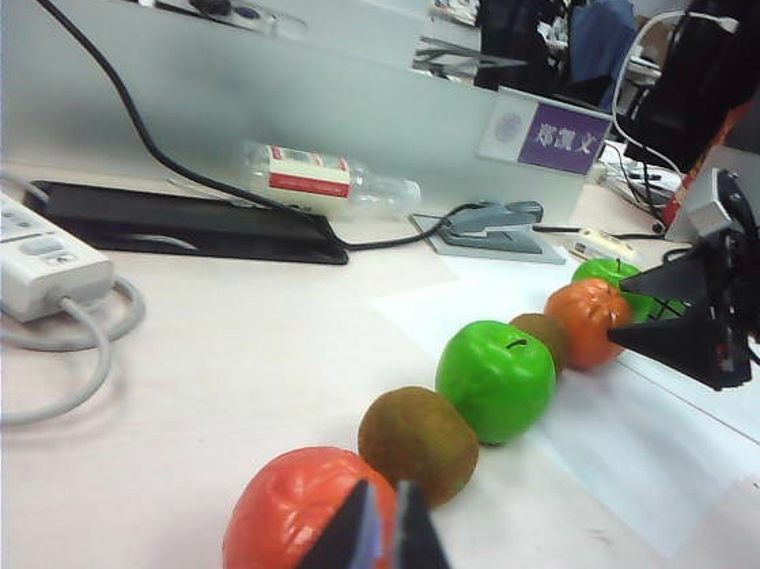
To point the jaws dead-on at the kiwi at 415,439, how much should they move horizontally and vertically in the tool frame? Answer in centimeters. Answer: Left 1.0 cm and down 17.9 cm
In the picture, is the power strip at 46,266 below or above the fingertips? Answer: Above
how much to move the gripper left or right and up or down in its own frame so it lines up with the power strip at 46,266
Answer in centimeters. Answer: Left 23.6 cm and down 11.5 cm
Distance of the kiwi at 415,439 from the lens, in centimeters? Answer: 34.0 cm
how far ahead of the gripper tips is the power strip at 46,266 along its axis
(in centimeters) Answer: 25.6 cm
